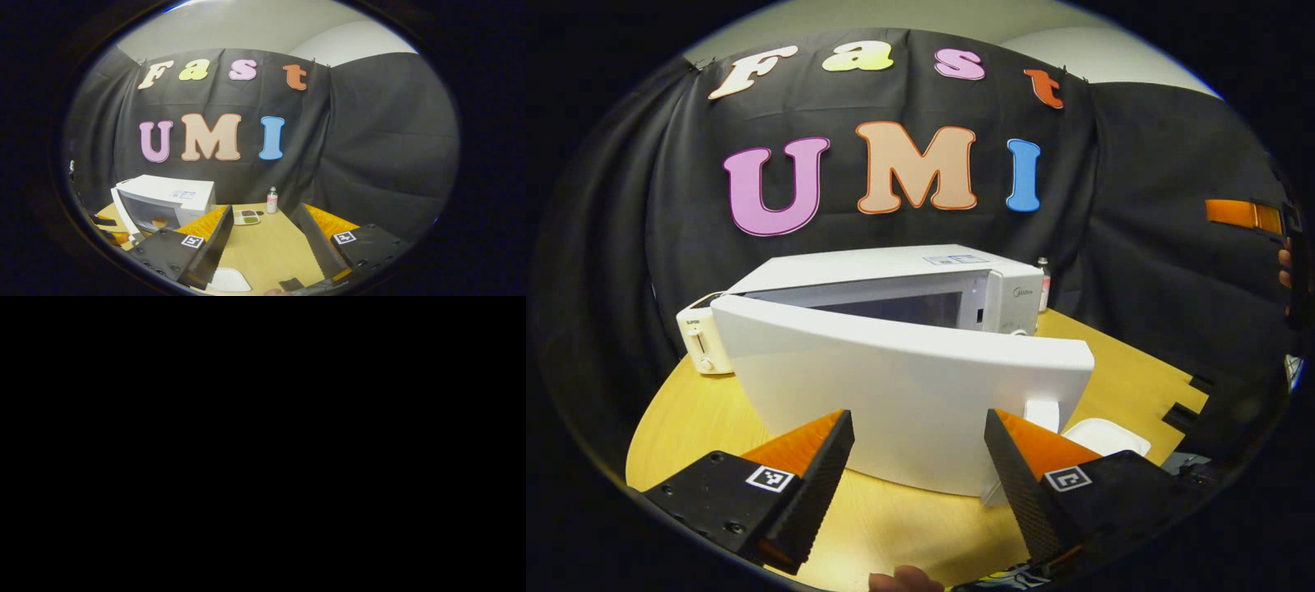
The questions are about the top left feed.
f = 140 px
* **direct distance the surface at (257, 71)–the surface at (282, 245):** 1.177 m
* **direct distance the surface at (362, 171)–the surface at (351, 129):** 0.314 m
* **direct distance the surface at (179, 74)–the surface at (207, 162):** 0.739 m
* **the surface at (282, 245) depth estimate:** 0.424 m
* **the surface at (362, 171) depth (from camera):** 0.614 m
* **distance from camera to the surface at (351, 129):** 0.725 m
* **viewer distance to the surface at (179, 74):** 0.626 m
